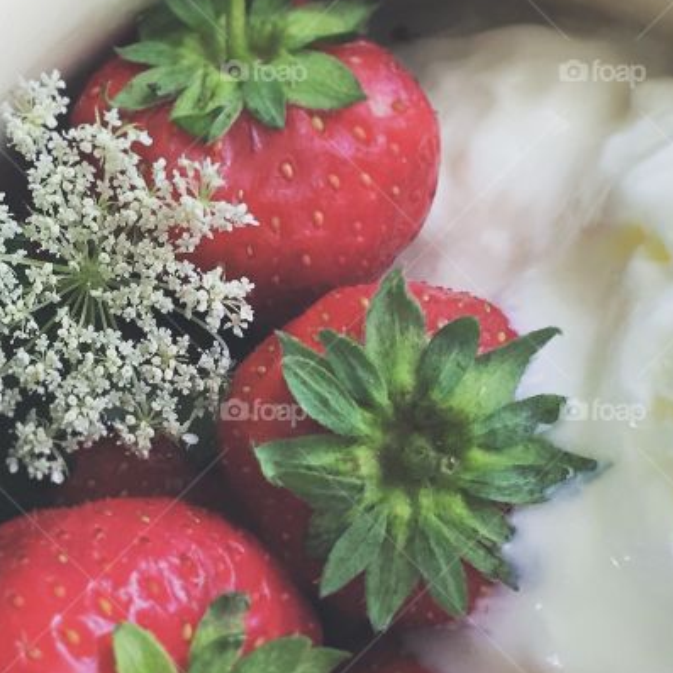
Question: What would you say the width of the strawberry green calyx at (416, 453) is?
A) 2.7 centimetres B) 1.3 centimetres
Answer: A

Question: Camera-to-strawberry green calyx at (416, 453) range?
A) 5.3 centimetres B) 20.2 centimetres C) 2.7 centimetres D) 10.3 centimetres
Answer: B

